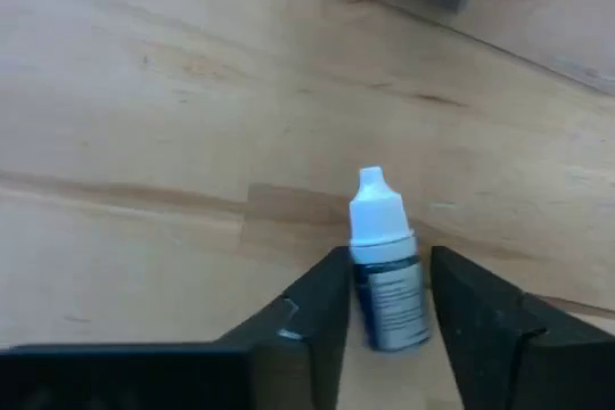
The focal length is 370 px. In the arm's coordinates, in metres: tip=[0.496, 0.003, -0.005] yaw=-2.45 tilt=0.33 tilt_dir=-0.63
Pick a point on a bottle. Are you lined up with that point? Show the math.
Bottle: at (383, 246)
Where the gripper would land: (399, 267)
Error right in the picture ≈ -0.004 m
Error up in the picture ≈ 0.008 m
Picture right, in the arm's axes = (cos(yaw), sin(yaw)) = (cos(-2.45), sin(-2.45)) = (-0.770, -0.638)
Picture up, in the arm's axes = (-sin(yaw), cos(yaw)) = (0.638, -0.770)
Move = error right × picture right + error up × picture up = -0.004 × (-0.770, -0.638) + 0.008 × (0.638, -0.770) = (0.008, -0.004) m
Goal = tip + move = (0.496, 0.003) + (0.008, -0.004) = (0.504, -0.001) m
Distance to move = √(0.008² + (-0.004)²) = 0.009 m
Lined up (within 0.02 m)? 0.009 < 0.02, so yes
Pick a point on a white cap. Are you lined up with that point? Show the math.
White cap: at (378, 218)
Where the gripper would land: (399, 267)
Error right in the picture ≈ -0.006 m
Error up in the picture ≈ 0.015 m
Picture right, in the arm's axes = (cos(yaw), sin(yaw)) = (cos(-2.45), sin(-2.45)) = (-0.770, -0.638)
Picture up, in the arm's axes = (-sin(yaw), cos(yaw)) = (0.638, -0.770)
Move = error right × picture right + error up × picture up = -0.006 × (-0.770, -0.638) + 0.015 × (0.638, -0.770) = (0.014, -0.008) m
Goal = tip + move = (0.496, 0.003) + (0.014, -0.008) = (0.510, -0.005) m
Distance to move = √(0.014² + (-0.008)²) = 0.016 m
Lined up (within 0.02 m)? 0.016 < 0.02, so yes
